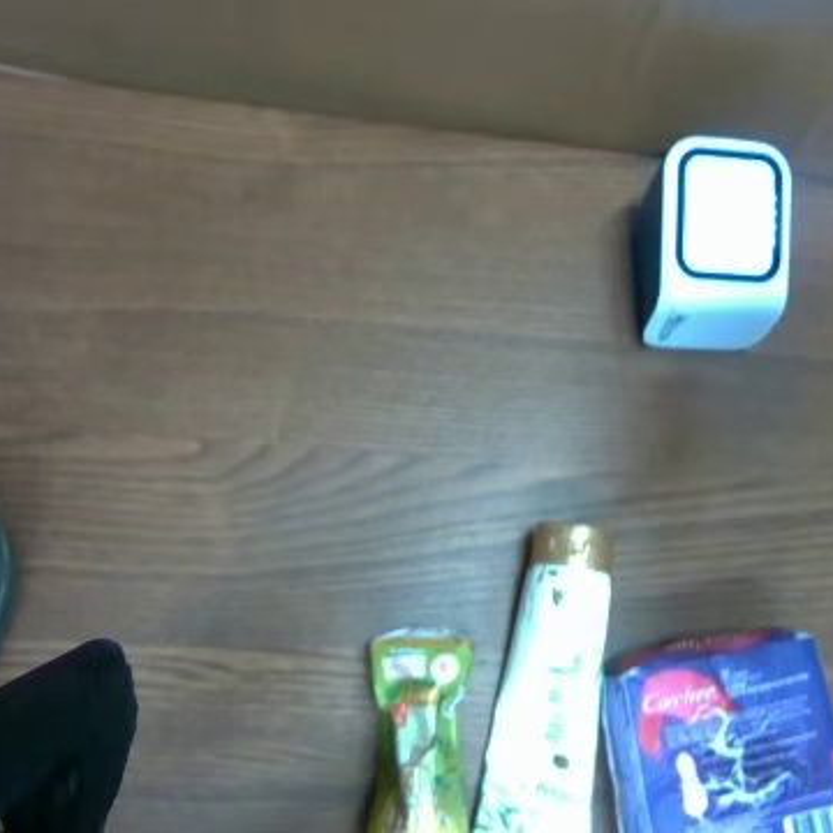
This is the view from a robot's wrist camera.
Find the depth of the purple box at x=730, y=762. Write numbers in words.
Forty centimetres
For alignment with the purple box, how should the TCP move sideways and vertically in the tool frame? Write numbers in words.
Eleven centimetres right, twenty-seven centimetres down
